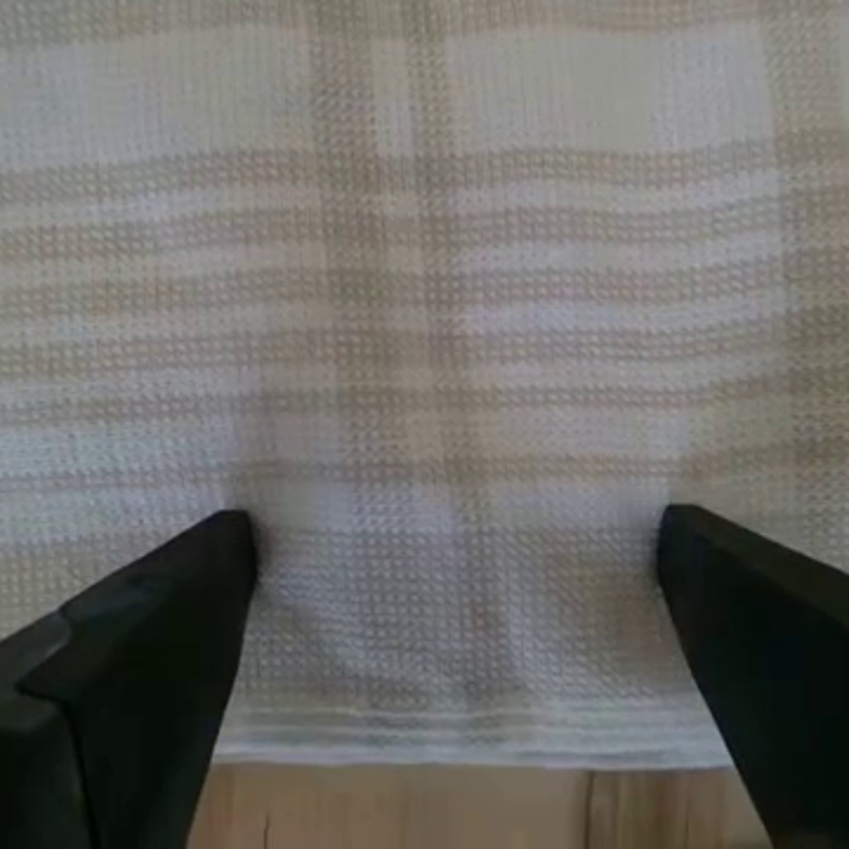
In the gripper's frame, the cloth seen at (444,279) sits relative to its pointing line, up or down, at 3.8 centimeters up.
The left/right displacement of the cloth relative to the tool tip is 0.3 centimeters left.
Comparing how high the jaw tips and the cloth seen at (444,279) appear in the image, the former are lower.
